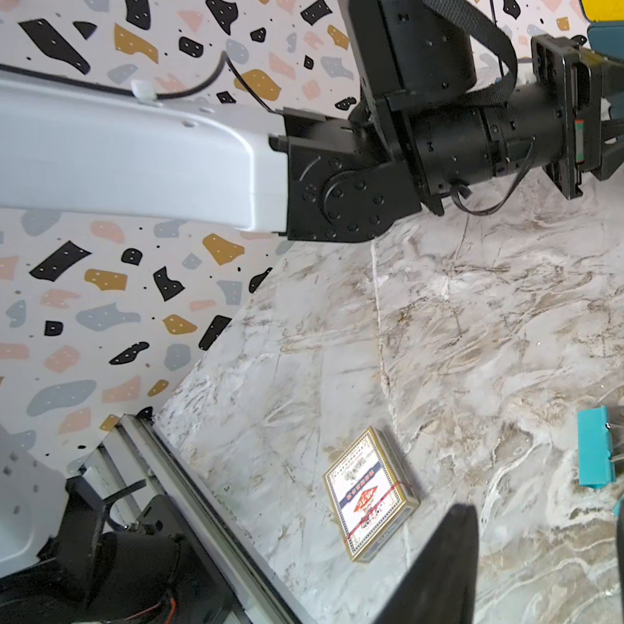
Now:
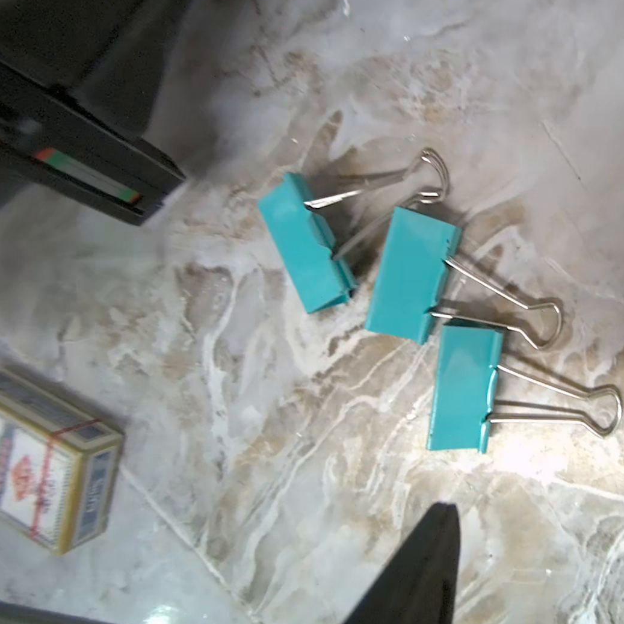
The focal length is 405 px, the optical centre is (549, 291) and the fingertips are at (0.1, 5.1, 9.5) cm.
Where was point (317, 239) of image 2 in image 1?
[606, 444]
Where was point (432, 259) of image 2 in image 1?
out of view
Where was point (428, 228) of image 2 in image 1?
out of view
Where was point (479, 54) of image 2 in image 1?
out of view
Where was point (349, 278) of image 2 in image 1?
[613, 476]
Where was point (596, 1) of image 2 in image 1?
out of view
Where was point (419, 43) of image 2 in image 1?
out of view
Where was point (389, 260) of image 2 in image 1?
out of view
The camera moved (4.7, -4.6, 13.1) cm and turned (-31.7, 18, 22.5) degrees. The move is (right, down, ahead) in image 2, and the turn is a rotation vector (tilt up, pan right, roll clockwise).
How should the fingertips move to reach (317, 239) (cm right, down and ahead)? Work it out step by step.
Match in image 1: (606, 444)
Lens distortion: small
With the camera's turn undone = (606, 444) rotated by (31.7, -18, -22.5) degrees = (486, 209)
Disparity in x = 486 - 317 = 169 px
Pixels from centre = 486 - 549 = -63 px
Depth = (focal length × move right - pixels from centre × move ahead) / disparity = (405 × 4.7 - (-63) × 13.1) / 169 = (1903.5 - (-825.3)) / 169 = 2728.8 / 169 = 16.1 cm
Right of the camera = (x - centre x) × depth / focal length = (317 - 549) × 16.1 / 405 = -9.2 cm
Down from the camera = (y - centre y) × depth / focal length = (239 - 291) × 16.1 / 405 = -2.1 cm
From the fingertips = (right, down, depth) - fingertips = (-9.2, -2.1, 16.1) - (0.1, 5.1, 9.5) = (-9.3, -7.2, 6.6) cm
Would closing now pinch that exact spot? no
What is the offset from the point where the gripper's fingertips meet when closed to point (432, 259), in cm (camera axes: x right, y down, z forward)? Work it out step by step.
Match in image 1: out of view, so can't triangulate
Estimated depth ≈ 17.0 cm
Right of the camera = (x - centre x) × depth / focal length = (432 - 549) × 17.0 / 405 = -4.9 cm
Down from the camera = (y - centre y) × depth / focal length = (259 - 291) × 17.0 / 405 = -1.3 cm
From the fingertips = (right, down, depth) - fingertips = (-4.9, -1.3, 17.0) - (0.1, 5.1, 9.5) = (-5.0, -6.4, 7.5) cm
Would closing now pinch that exact spot? no
